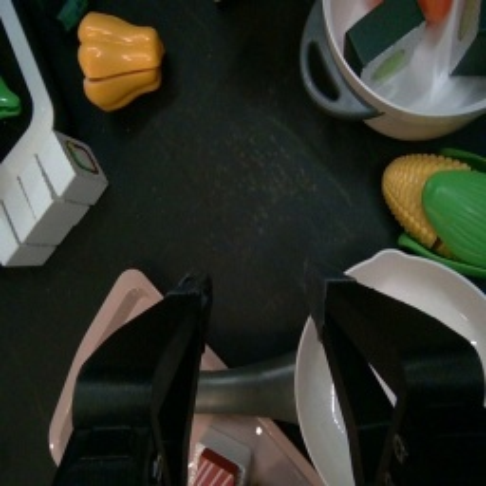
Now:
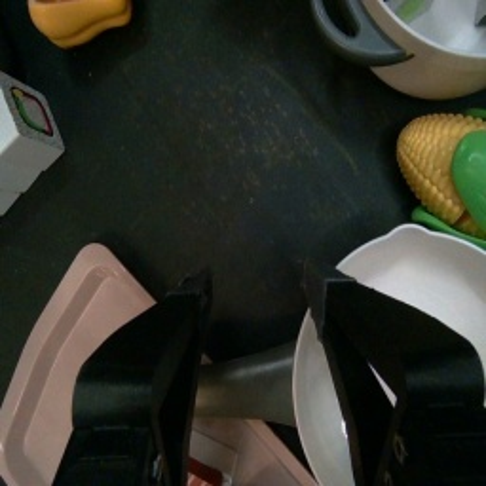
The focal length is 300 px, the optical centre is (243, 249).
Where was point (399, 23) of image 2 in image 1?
[368, 91]
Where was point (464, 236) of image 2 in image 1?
[439, 259]
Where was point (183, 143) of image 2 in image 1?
[203, 183]
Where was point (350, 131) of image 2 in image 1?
[344, 169]
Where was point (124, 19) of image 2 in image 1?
[155, 86]
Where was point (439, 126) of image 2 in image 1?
[414, 165]
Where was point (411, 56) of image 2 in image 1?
[382, 113]
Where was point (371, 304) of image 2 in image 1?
on the gripper
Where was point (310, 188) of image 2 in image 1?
[310, 219]
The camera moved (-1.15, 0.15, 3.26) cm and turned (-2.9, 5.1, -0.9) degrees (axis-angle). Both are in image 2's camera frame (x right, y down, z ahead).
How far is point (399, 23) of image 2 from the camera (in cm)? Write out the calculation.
In image 1: (368, 91)
Lens distortion: small, but non-square pixels can throw off triangulation
Depth ≈ 11.9 cm
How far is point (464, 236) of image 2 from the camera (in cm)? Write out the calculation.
In image 1: (439, 259)
Lens distortion: small
Without the rotation = (439, 259) rotated by (2.9, -5.1, 0.9) degrees = (403, 246)
Disparity in x = 403 − 464 = -61 px
Pixels from centre = 403 − 243 = 160 px
Depth = (focal length × move right − pixels from centre × move ahead) ÷ disparity = (300 × (-1.15) − 160 × 3.26) ÷ (-61) = (-345 − 521.6) ÷ (-61) = -866.6 ÷ (-61) = 14.2 cm
